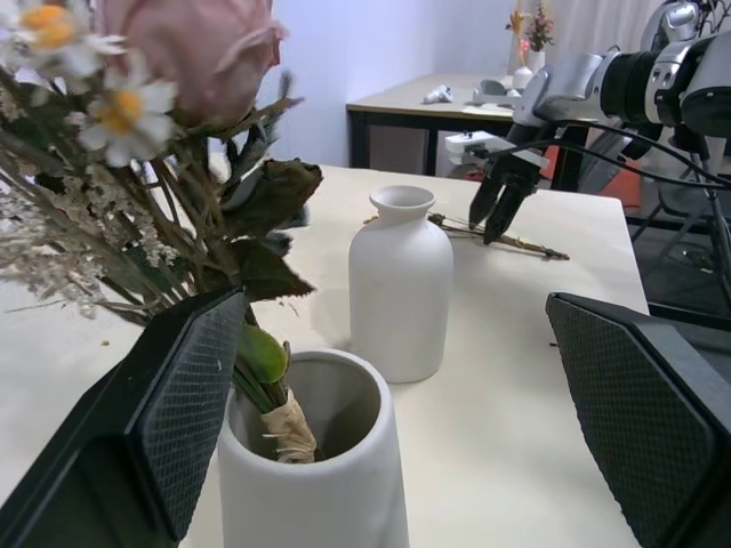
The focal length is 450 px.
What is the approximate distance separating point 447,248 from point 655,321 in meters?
0.261

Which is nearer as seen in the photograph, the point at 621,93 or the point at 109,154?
the point at 109,154

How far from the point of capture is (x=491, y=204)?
48.8 cm

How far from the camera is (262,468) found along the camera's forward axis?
6.39 inches

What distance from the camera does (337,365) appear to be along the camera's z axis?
0.207 metres

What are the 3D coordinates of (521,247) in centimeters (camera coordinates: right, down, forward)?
(19.3, -3.5, 55.8)

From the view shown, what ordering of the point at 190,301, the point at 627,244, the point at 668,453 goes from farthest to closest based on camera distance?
the point at 627,244 → the point at 190,301 → the point at 668,453

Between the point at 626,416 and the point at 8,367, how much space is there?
45.2 cm

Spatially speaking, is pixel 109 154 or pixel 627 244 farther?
pixel 627 244

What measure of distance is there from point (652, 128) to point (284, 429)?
0.424 m

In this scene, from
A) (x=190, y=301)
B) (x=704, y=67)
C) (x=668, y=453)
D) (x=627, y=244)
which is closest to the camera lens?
(x=668, y=453)

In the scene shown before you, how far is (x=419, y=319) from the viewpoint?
0.334 metres

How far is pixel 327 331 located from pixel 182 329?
12.99 inches

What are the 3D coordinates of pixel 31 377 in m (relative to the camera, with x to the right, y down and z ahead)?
(-0.269, 0.082, 0.358)

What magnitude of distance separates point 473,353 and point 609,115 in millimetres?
250

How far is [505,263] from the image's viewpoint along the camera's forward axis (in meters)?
0.524

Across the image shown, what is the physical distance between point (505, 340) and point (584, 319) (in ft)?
1.057

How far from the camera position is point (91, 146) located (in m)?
0.113

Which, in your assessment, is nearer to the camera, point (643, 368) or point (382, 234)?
point (643, 368)

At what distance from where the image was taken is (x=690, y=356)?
0.067 m

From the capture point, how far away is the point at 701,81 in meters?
0.320

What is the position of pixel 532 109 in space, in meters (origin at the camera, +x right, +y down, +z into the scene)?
(0.170, -0.170, 0.455)

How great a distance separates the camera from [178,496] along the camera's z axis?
0.066 m
